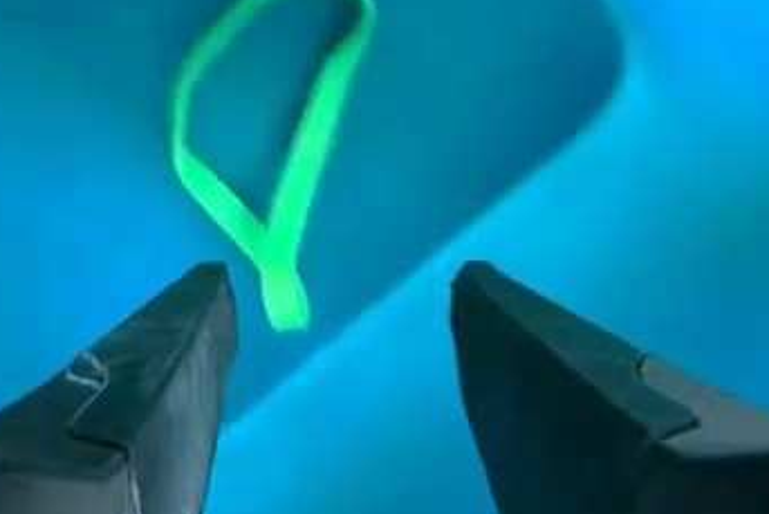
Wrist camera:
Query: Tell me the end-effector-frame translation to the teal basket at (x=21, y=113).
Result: left by 5.6 centimetres, up by 2.1 centimetres, forward by 2.6 centimetres
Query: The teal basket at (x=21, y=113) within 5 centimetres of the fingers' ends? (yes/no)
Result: no
